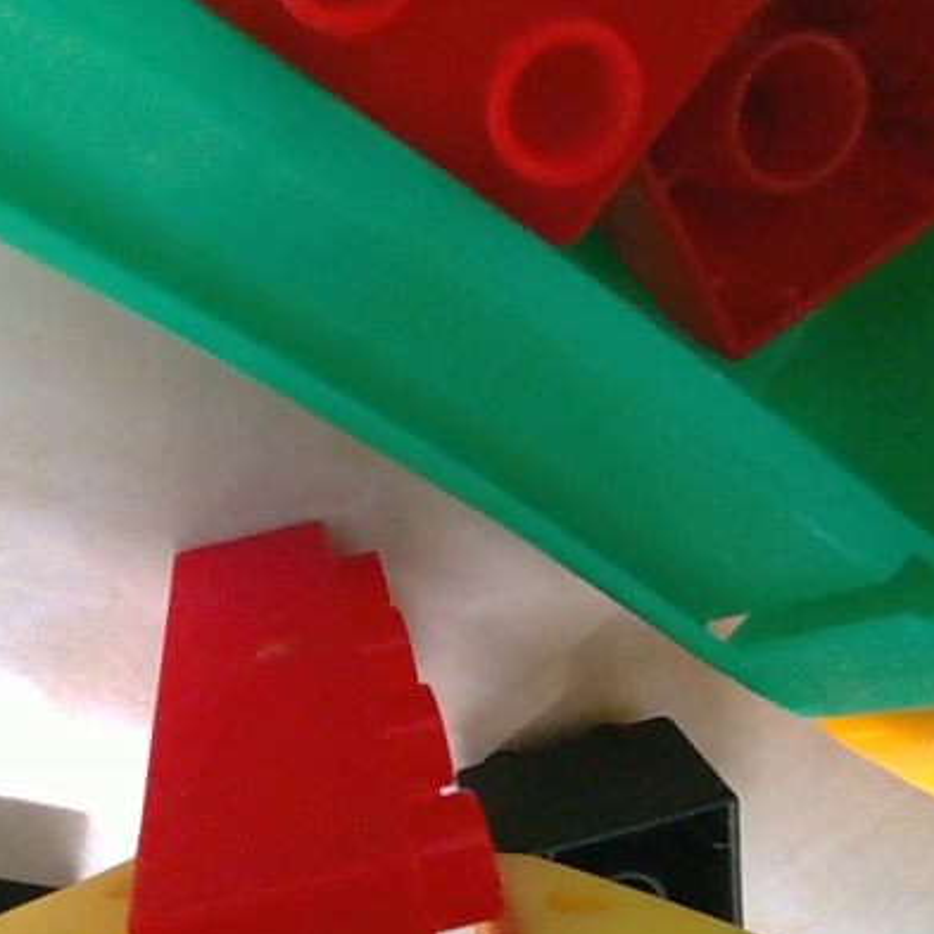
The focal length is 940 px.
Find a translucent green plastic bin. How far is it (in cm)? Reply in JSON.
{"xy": [875, 514], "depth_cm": 7.4}
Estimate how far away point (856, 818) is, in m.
0.150
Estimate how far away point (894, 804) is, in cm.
15.0
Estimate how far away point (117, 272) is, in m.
0.070
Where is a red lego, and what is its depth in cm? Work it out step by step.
Pixel: (310, 844)
Endpoints: (135, 865), (477, 804)
Apparent span = √((477 - 135)² + (865 - 804)²) = 347 px
True span ≈ 2.5 cm
Distance = focal length · true span / apparent span = 940 · 2.5 / 347 = 6.8 cm
